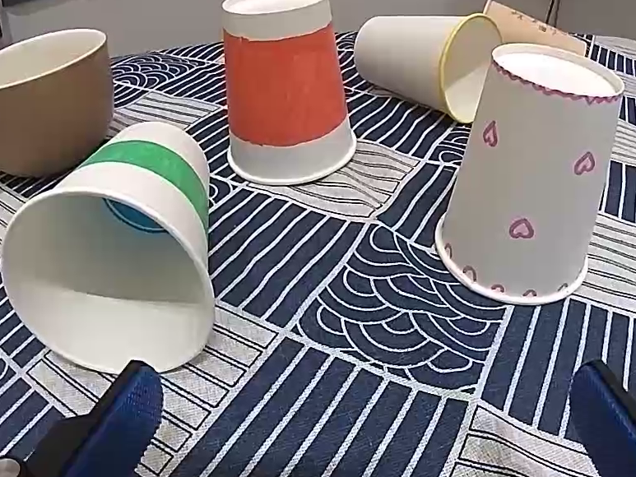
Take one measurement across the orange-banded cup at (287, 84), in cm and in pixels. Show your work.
Physical size ≈ 5.9 cm
Endpoints: (227, 87), (342, 82)
Apparent size = √((342 - 227)² + (87 - 82)²) = 115 px
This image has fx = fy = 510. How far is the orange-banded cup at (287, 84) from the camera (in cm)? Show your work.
Distance = focal length × physical size / apparent size = 510 × 5.9 / 115 = 26.2 cm
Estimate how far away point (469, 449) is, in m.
0.150
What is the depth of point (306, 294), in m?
0.203
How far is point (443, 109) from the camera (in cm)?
31.9
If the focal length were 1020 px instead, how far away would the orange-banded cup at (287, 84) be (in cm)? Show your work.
Distance = focal length × physical size / apparent size = 1020 × 5.9 / 115 = 52.3 cm
